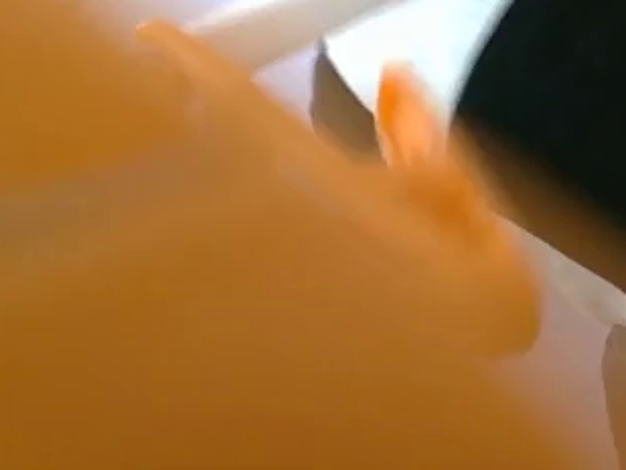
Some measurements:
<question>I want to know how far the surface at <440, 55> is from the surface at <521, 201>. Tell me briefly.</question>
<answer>I get 87 mm.</answer>
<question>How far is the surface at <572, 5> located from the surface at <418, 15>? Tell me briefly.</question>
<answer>approx 85 mm</answer>
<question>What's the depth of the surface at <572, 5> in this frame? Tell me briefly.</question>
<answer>385 mm.</answer>
